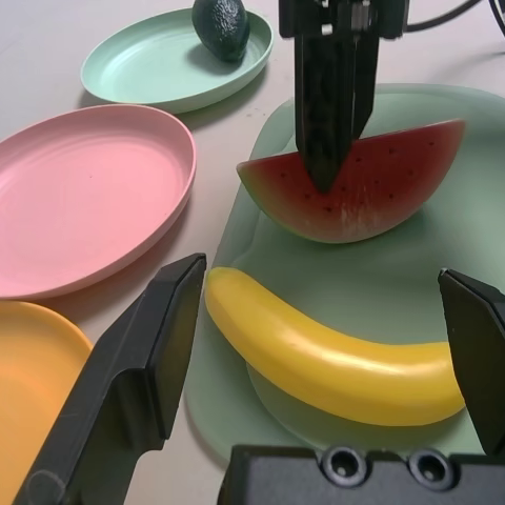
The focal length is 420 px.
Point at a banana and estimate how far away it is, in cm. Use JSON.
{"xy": [330, 364], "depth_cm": 18.0}
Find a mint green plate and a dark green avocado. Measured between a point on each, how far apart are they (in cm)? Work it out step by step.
Mint green plate: pixel (153, 69), depth ≈ 44.9 cm
Dark green avocado: pixel (221, 26), depth ≈ 41.6 cm
Offset across the image ≈ 8.4 cm
Depth offset = 44.9 − 41.6 = 3.3 cm
Straight-line distance = √(offset across the image² + depth offset²) = √(8.4² + 3.3²) = 9.0 cm
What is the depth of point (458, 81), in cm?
37.4
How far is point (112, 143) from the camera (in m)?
0.367
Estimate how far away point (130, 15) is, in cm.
55.7
